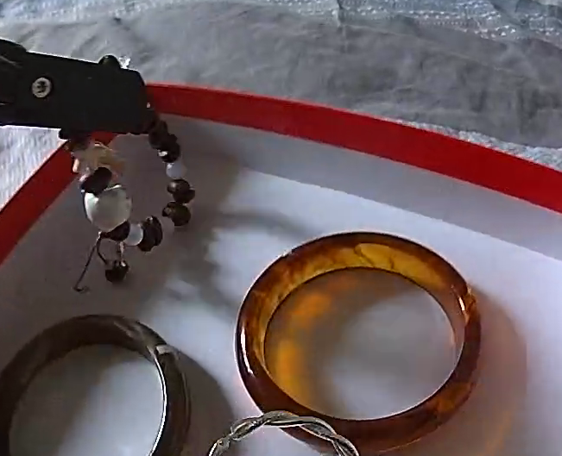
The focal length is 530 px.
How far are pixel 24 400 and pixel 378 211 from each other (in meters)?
0.146

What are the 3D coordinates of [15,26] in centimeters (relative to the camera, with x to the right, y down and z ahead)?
(-25.6, -20.3, 44.0)

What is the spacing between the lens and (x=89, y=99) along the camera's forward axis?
13.7 cm

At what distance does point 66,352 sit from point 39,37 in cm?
33.3

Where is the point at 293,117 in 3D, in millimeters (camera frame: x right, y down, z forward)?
(4, -41, 196)

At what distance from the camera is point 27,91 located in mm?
113

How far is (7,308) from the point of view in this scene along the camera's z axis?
18.1 centimetres

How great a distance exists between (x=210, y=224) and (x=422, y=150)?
0.275 feet

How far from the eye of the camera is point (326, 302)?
17.5cm

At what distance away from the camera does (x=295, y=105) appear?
19.2cm

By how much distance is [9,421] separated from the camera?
6.23 inches

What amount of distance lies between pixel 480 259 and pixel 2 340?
17.8cm

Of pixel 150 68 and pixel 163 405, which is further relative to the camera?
pixel 150 68

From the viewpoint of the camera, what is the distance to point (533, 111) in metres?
0.246

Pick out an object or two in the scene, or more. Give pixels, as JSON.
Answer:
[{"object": "dark brown bangle", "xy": [85, 424]}, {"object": "amber bangle", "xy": [354, 340]}]

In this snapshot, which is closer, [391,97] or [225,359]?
[225,359]

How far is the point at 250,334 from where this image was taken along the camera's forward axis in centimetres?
16.0
